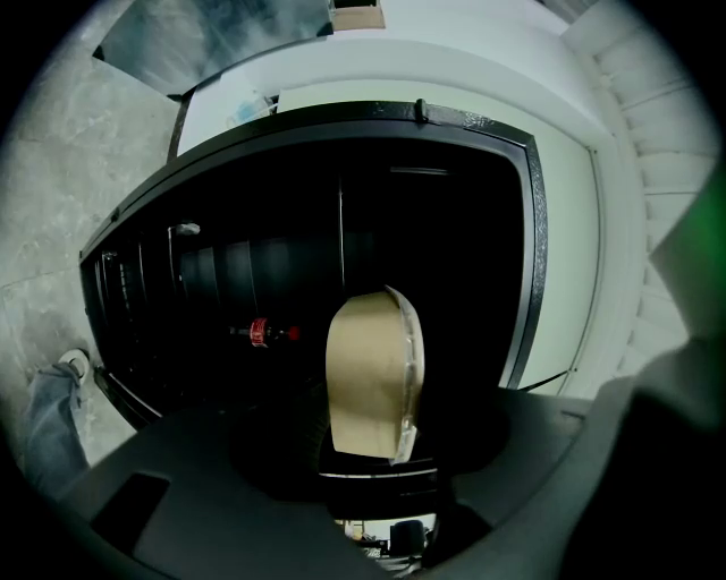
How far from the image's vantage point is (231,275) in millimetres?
404

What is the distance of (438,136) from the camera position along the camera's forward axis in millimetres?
91

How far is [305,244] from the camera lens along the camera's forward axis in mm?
390

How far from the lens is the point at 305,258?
396 millimetres

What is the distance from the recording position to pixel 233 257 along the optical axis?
1.292 feet

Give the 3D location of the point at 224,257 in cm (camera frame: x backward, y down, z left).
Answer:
(-39.4, -8.9, 39.0)

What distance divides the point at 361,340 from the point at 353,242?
0.35 metres

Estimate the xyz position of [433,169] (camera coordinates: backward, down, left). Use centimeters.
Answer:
(-13.0, -10.9, -6.3)

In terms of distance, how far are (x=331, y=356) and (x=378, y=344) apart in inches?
0.97

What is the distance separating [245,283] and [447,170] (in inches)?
19.41

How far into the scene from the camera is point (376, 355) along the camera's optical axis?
0.254 ft

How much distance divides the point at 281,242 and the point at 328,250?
0.394 ft

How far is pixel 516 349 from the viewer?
0.12 meters

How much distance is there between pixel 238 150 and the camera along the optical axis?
91mm

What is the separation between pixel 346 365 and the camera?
0.261 ft

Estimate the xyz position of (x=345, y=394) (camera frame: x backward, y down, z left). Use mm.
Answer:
(-77, 52, 9)

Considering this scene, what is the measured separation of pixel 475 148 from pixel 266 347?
41.1 cm

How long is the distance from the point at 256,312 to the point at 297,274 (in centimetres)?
16.3
